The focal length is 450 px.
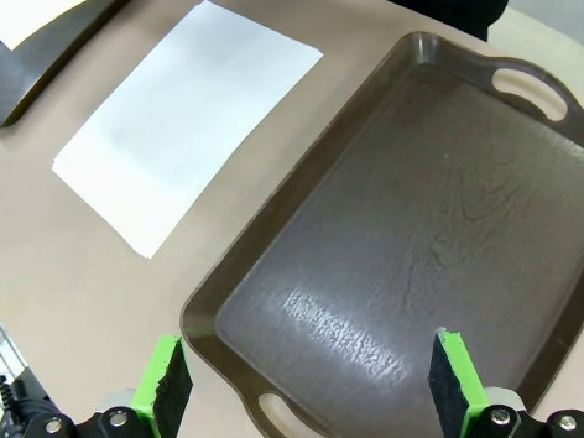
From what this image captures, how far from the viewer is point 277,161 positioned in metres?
0.441

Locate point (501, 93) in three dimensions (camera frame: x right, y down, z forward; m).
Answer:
(0.212, -0.127, 0.406)

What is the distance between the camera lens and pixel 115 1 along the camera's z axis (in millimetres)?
584

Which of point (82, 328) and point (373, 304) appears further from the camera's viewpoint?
point (82, 328)

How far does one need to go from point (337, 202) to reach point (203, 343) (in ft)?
0.569

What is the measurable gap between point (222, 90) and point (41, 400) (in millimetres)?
510

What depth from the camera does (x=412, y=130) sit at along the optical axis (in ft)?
1.363

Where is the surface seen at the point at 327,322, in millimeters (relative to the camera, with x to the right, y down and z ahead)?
(29, 87, 368)

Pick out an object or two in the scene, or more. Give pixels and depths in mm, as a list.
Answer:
- dark brown rectangular tray (453, 208): 379 mm

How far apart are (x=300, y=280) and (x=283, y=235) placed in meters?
0.045

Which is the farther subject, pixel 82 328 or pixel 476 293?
pixel 82 328

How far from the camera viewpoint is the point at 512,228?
36.0cm

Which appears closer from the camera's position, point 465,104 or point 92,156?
point 465,104

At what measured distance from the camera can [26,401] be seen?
545 millimetres

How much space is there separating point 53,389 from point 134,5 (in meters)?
0.541

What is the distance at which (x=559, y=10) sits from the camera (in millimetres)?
1479

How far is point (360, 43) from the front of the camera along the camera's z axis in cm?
47.4

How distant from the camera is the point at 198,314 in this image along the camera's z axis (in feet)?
1.251
